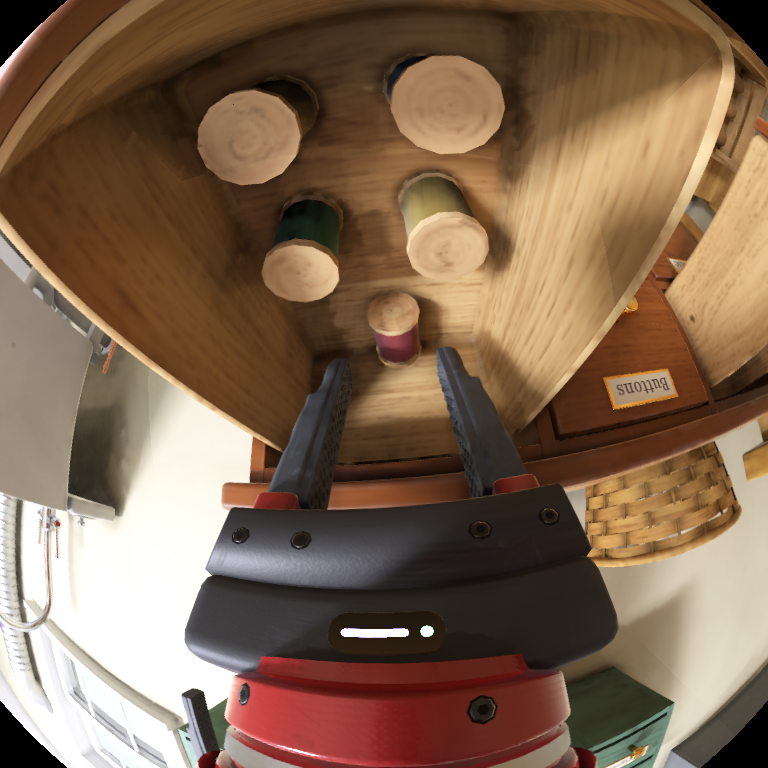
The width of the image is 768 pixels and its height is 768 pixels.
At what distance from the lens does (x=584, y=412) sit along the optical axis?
141 mm

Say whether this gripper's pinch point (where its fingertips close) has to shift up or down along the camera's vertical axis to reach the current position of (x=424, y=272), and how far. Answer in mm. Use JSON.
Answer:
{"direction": "up", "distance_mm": 35}

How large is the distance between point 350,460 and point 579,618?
184 mm

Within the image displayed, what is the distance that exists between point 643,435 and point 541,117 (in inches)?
6.84

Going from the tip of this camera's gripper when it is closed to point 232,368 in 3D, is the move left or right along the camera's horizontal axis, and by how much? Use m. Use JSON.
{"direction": "left", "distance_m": 0.073}

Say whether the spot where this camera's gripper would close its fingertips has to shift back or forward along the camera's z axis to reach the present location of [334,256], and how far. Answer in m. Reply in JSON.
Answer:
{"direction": "back", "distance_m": 0.059}

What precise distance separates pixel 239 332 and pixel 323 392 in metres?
0.051

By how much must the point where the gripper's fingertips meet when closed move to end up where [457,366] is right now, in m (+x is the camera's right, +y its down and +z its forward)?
(0.029, 0.002, -0.030)

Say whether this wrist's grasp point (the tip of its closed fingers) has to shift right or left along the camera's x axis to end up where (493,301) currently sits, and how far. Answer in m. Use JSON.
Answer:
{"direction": "right", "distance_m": 0.064}

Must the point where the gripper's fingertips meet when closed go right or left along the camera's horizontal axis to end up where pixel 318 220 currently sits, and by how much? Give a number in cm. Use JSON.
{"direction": "left", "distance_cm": 3.3}

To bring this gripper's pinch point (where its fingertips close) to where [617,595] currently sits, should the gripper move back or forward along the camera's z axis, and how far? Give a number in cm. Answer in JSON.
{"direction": "forward", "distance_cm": 9.8}

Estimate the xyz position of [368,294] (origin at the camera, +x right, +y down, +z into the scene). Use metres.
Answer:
(-0.010, -0.057, 0.186)

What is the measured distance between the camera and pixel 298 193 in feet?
0.385

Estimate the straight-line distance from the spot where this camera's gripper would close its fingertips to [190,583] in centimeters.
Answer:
50.6

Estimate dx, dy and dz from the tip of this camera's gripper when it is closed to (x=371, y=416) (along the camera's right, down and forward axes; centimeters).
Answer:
(-1.5, 3.4, 5.1)

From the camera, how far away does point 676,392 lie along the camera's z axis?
0.133 m

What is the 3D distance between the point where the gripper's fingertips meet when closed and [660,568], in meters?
0.535

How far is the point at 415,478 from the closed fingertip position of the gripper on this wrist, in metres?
0.065

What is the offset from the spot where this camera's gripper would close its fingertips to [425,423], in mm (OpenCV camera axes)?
(24, 38, 43)

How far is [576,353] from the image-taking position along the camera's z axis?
8.8 cm
